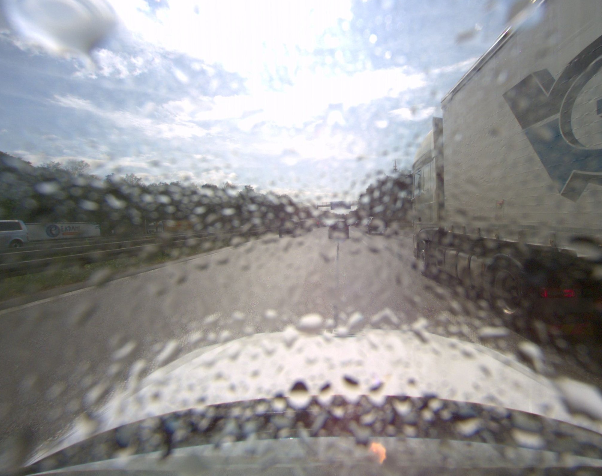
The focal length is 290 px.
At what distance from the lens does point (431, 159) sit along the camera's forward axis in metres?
6.67

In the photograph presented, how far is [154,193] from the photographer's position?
60550mm

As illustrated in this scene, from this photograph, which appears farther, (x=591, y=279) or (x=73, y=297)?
(x=73, y=297)

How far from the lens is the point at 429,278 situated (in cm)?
710

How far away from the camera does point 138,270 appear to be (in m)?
10.5

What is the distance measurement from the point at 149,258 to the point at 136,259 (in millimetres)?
962

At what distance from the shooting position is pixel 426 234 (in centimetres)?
672

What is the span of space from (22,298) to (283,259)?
6.93 meters

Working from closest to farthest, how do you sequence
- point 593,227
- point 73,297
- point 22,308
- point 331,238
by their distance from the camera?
point 593,227 < point 22,308 < point 73,297 < point 331,238

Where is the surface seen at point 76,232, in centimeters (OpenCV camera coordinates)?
(-4228, -126, 6167)

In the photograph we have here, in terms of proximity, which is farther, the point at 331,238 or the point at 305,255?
the point at 331,238

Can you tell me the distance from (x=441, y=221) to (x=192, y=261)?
948cm

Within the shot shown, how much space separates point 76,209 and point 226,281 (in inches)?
2804

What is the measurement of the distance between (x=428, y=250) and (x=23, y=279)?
9.74 meters

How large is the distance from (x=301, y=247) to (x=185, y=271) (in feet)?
26.5

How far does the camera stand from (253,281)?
7.48 meters

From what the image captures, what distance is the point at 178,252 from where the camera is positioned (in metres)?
13.7

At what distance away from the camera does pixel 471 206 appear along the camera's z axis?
460 cm

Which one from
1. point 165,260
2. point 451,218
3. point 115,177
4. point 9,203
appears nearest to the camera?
point 451,218

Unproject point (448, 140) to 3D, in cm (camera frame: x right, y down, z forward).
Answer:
(301, -195, 545)

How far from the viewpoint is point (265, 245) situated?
18.5 m

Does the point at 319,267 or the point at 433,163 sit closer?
the point at 433,163

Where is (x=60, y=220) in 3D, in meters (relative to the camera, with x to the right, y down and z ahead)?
(-47.35, -3.72, 64.61)
